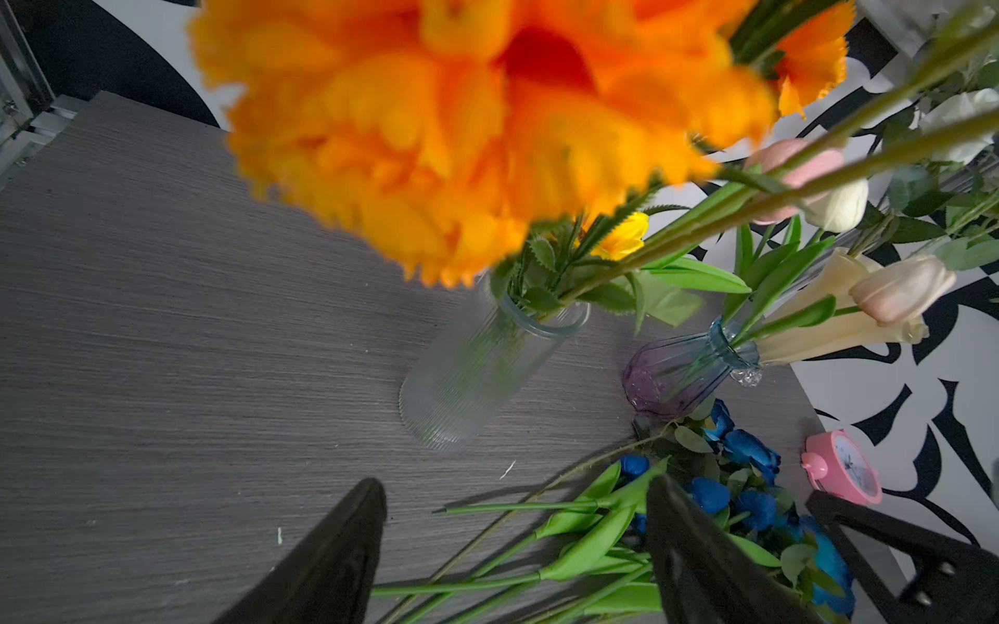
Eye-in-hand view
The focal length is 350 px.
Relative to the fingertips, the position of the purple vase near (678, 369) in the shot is higher.
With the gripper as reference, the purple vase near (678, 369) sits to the right.
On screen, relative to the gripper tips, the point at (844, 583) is lower.
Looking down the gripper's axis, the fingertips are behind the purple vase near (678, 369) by 26.2 cm.
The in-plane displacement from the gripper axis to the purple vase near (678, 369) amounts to 19.5 cm right and 15.9 cm down.
